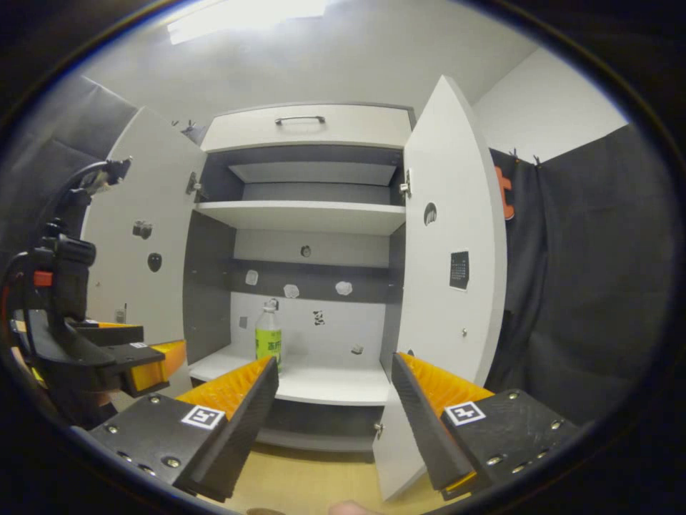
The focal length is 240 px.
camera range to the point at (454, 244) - 224 mm
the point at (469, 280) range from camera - 188 mm
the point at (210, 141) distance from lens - 419 mm
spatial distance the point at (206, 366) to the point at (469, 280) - 599 mm
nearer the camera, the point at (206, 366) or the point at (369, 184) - the point at (206, 366)
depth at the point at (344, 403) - 396 mm
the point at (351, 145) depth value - 439 mm
